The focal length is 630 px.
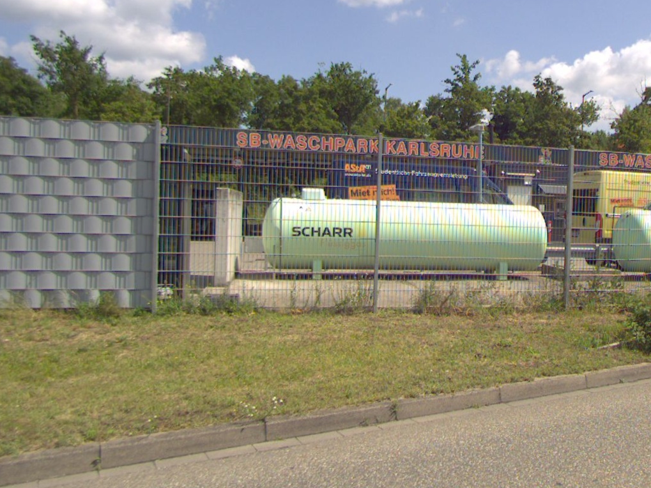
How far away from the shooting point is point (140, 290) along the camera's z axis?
7.61m

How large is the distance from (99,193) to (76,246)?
61 centimetres

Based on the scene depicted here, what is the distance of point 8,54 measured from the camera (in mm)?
81875

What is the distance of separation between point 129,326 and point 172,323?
420mm

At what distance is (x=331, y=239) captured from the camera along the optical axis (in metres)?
11.2

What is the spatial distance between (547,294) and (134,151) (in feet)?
17.4

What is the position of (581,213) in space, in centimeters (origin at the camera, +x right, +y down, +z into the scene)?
(644, -73, 1506)

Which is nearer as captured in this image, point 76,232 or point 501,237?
point 76,232

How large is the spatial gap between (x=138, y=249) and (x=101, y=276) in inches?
18.6

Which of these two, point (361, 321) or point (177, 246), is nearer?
point (361, 321)

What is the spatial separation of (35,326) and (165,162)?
7.01ft

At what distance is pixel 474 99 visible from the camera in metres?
54.6

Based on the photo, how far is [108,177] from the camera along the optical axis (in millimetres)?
7559

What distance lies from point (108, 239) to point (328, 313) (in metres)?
2.57

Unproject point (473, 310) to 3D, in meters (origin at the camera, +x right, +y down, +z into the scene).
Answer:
(1.85, 0.80, 7.69)

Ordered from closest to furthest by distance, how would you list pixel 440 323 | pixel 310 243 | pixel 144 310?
1. pixel 440 323
2. pixel 144 310
3. pixel 310 243

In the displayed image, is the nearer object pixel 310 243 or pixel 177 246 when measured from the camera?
pixel 177 246

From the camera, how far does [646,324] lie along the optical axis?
6.40 m

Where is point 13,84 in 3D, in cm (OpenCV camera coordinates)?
(-3579, -1810, 8058)

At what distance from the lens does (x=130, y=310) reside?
296 inches

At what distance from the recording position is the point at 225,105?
5929 centimetres

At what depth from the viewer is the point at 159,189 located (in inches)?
305

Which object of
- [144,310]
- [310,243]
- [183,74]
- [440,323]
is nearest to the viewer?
[440,323]
